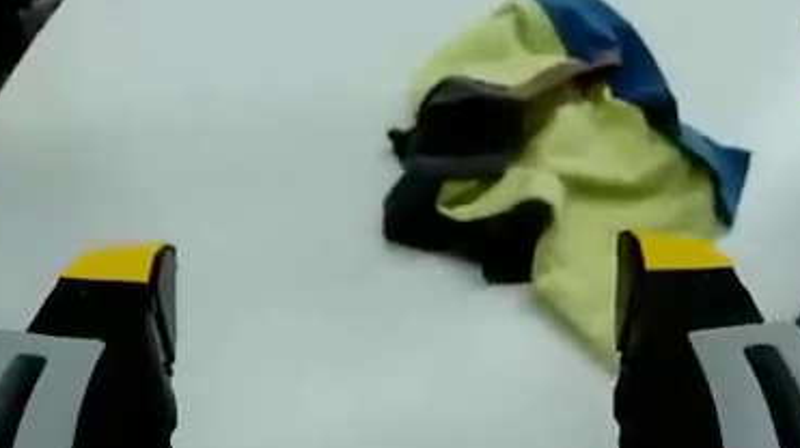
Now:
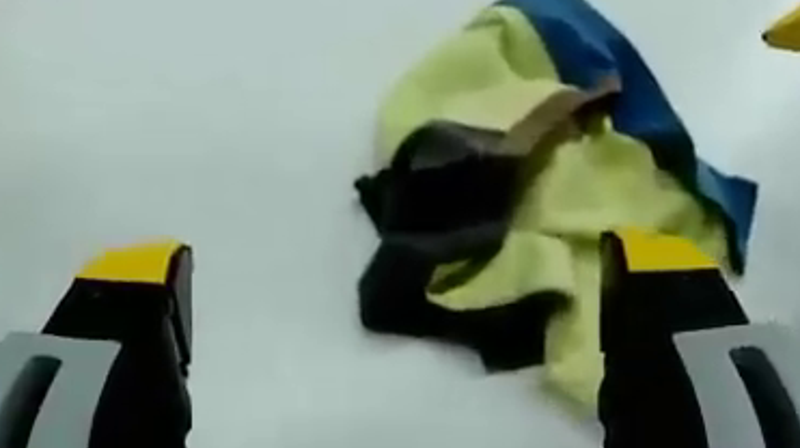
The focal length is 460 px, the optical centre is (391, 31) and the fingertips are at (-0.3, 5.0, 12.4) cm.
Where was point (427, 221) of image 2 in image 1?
[440, 147]
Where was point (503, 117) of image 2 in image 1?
[511, 77]
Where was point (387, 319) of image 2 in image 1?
[404, 233]
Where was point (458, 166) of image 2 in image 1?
[466, 102]
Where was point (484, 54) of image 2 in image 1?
[500, 34]
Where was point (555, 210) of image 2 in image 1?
[553, 155]
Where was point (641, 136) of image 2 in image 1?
[635, 100]
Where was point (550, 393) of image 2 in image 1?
[540, 304]
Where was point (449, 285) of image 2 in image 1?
[457, 203]
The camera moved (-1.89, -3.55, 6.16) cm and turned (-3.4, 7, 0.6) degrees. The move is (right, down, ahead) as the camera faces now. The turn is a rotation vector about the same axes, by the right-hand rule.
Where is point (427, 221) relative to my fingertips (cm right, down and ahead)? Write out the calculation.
In image 1: (440, 147)
Lens distortion: too large to triangulate
Estimated depth ~ 19.6 cm
Right of the camera ~ 1.6 cm
Down from the camera ~ 8.6 cm
Offset = (right, down, depth) - fingertips = (1.6, 8.6, 19.6) - (-0.3, 5.0, 12.4) = (1.9, 3.6, 7.2) cm
Would the fingertips close on that exact spot? no
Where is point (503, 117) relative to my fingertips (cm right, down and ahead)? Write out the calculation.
In image 1: (511, 77)
Lens distortion: small
With the camera's turn undone = (511, 77) rotated by (3.4, -7, -0.6) degrees = (452, 48)
Shift in y = 48 - 117 = -69 px
Pixels from centre = 48 - 31 = 17 px
Depth = (focal length * move down - pixels from centre * move ahead) / shift = (460 * (-3.55) - 17 * 6.16) / (-69) = (-1633 - 104.72) / (-69) = -1737.72 / (-69) = 25.2 cm
Right of the camera ~ 6.4 cm
Down from the camera ~ 4.9 cm
Offset = (right, down, depth) - fingertips = (6.4, 4.9, 25.2) - (-0.3, 5.0, 12.4) = (6.7, -0.1, 12.8) cm
Would the fingertips close on that exact spot? no
